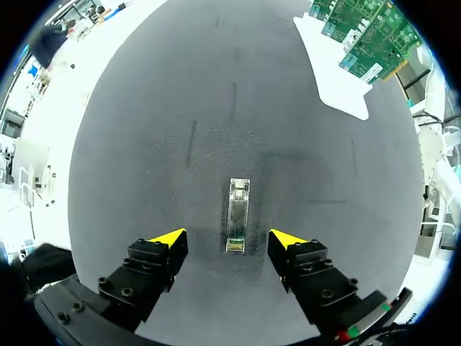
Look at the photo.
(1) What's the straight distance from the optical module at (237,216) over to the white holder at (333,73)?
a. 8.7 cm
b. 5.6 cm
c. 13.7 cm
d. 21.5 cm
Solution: d.
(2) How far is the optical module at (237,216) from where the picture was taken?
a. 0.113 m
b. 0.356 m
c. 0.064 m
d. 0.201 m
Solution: a.
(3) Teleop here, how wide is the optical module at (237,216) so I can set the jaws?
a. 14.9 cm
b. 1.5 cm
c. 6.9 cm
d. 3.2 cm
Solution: b.
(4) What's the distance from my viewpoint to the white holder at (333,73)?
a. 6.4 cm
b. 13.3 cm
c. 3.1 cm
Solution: b.
